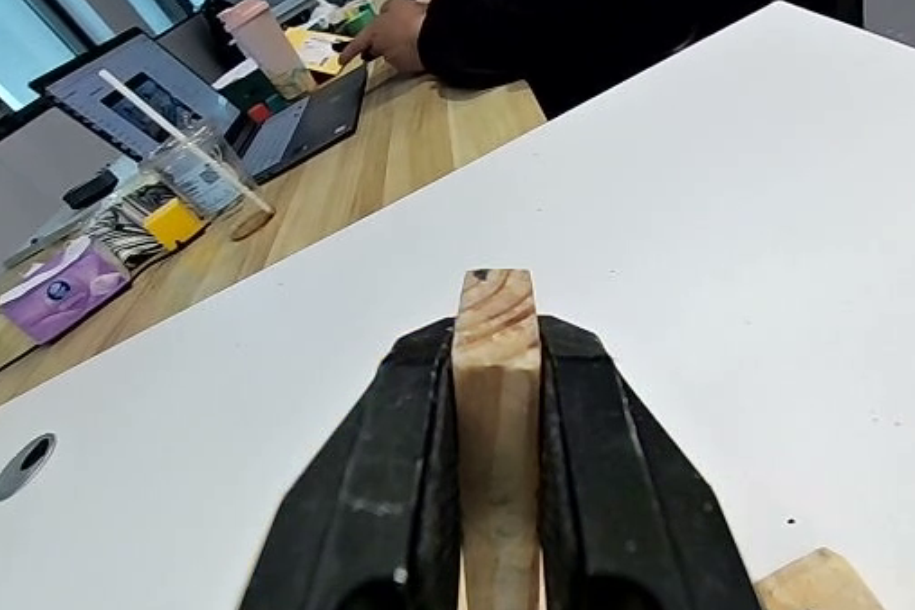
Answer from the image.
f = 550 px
Operator: what is distance of the laptop to the camera
In inches, please.
Robot: 34.5 in
Operator: how wide would u say the tissue box at 64,289 is
In inches, please.
Robot: 3.4 in
Operator: What's the distance from my viewpoint to the tissue box at 64,289? In inches, please.
Robot: 26.5 in
